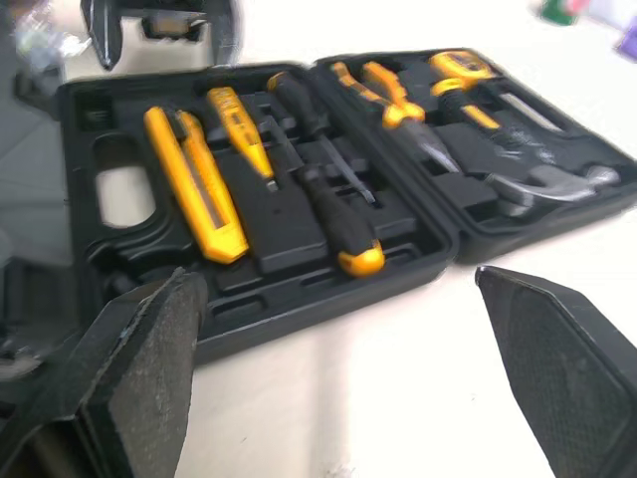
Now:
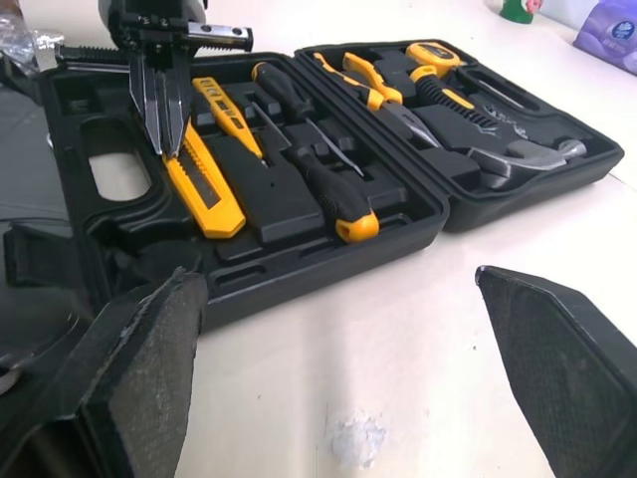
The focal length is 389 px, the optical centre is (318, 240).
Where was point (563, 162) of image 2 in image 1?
[589, 192]
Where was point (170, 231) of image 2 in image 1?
[171, 257]
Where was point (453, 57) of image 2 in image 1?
[482, 68]
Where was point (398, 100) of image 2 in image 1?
[418, 117]
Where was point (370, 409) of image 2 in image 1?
[360, 456]
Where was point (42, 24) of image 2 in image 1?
[70, 28]
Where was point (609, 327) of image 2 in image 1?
on the gripper
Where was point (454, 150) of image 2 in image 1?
[472, 176]
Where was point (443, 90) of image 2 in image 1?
[467, 106]
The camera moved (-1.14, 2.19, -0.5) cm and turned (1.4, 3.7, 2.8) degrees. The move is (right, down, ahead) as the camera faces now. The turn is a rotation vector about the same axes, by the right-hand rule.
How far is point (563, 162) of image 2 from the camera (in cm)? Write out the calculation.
In image 1: (589, 192)
Lens distortion: too large to triangulate
Depth ~ 27.8 cm
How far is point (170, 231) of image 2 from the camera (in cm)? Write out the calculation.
In image 1: (171, 257)
Lens distortion: small
Corrected for the turn = (171, 257) rotated by (-1.4, -3.7, -2.8) degrees = (143, 275)
Parallax in y = 275 - 231 = 44 px
Pixels from centre = 275 - 240 = 35 px
Depth = (focal length * move down - pixels from centre * move ahead) / parallax = (389 * 2.19 - 35 * (-0.5)) / 44 = (851.91 - (-17.5)) / 44 = 869.41 / 44 = 19.8 cm
